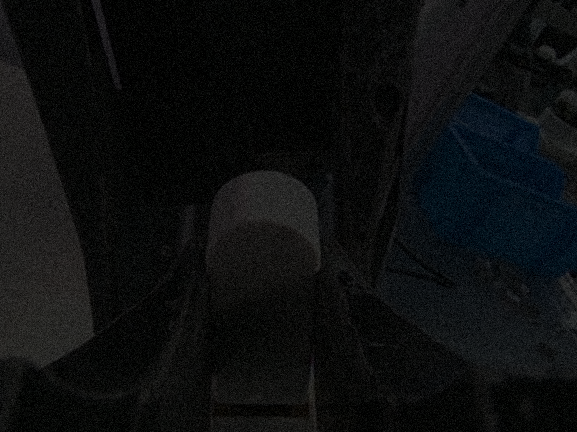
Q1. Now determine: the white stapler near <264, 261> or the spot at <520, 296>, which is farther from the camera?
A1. the spot at <520, 296>

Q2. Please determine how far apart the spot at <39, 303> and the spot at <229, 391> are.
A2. 36.0 cm

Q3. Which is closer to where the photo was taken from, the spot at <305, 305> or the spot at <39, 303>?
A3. the spot at <305, 305>

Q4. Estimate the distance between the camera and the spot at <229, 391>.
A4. 13.3 cm

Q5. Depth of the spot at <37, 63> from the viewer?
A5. 16.0 cm

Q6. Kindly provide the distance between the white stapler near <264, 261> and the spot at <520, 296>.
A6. 74.2 cm

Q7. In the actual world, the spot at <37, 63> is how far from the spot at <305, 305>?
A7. 9.8 cm

